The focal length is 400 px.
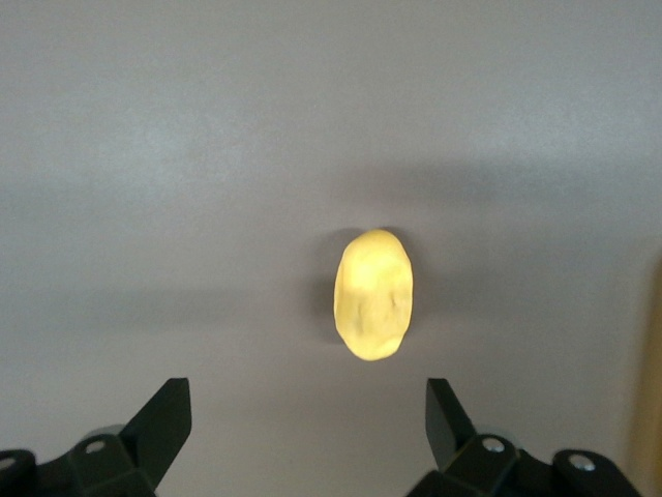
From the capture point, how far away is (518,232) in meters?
0.304

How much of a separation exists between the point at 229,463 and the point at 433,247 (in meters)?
0.255

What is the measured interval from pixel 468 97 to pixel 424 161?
5.3 centimetres

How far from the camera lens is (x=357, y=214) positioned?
0.996ft

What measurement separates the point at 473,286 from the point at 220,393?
225 millimetres

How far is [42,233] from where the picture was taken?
31.0 centimetres

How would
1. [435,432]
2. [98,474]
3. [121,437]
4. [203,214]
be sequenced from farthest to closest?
1. [203,214]
2. [435,432]
3. [121,437]
4. [98,474]

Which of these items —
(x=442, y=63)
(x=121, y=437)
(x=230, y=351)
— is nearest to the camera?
(x=121, y=437)

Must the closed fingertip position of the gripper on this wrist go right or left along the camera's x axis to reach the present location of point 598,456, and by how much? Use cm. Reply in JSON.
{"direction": "right", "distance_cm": 7.5}

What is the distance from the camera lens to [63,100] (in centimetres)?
29.0

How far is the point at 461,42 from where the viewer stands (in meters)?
0.279

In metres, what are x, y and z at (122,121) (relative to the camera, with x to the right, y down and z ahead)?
(-0.156, -0.096, 0.293)

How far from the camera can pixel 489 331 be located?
1.051 ft

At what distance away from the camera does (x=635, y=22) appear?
0.275 metres

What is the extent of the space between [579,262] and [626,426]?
0.152 meters

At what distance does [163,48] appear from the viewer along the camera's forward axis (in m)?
0.282

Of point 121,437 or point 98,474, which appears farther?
point 121,437

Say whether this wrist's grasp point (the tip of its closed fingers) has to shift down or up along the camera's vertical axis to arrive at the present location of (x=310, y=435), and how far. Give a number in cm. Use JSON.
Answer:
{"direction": "down", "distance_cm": 9.4}

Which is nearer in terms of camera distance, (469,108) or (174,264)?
(469,108)

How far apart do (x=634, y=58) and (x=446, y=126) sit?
0.137 meters

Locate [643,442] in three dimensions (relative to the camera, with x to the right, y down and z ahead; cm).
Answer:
(26.3, 16.1, 33.9)

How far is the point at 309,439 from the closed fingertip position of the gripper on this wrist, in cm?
20.3

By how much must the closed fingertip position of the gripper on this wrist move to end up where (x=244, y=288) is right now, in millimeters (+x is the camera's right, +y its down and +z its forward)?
(-60, -34, 152)

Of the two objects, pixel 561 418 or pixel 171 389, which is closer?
pixel 171 389

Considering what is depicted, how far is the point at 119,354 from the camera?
329mm

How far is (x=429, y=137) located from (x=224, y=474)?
1.083 ft

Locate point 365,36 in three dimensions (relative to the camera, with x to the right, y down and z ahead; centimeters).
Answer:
(2.2, -15.1, 27.9)
